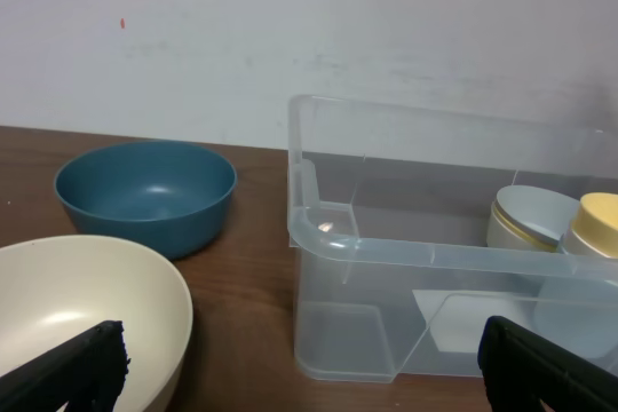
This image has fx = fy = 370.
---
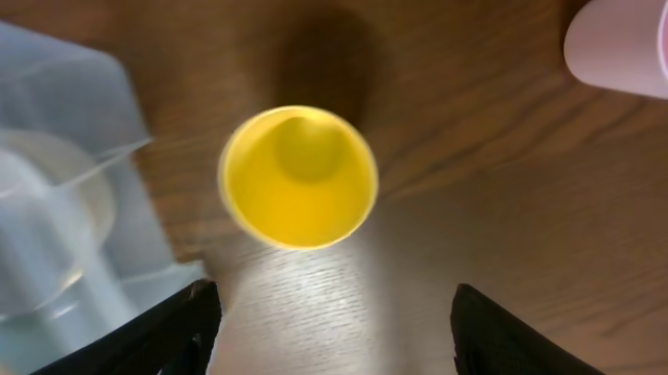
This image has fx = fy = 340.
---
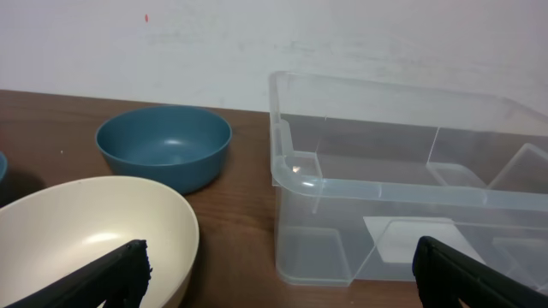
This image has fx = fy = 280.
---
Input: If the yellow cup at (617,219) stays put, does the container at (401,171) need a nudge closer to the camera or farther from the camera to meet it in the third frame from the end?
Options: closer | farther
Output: closer
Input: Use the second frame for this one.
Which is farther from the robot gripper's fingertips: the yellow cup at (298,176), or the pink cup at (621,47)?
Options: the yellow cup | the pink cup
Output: the pink cup
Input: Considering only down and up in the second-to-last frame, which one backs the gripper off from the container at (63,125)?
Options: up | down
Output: down
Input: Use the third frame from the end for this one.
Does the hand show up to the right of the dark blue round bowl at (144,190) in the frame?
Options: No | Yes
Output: Yes
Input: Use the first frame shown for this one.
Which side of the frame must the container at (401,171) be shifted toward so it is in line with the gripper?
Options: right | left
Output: left
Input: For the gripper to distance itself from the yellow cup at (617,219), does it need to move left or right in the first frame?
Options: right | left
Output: left
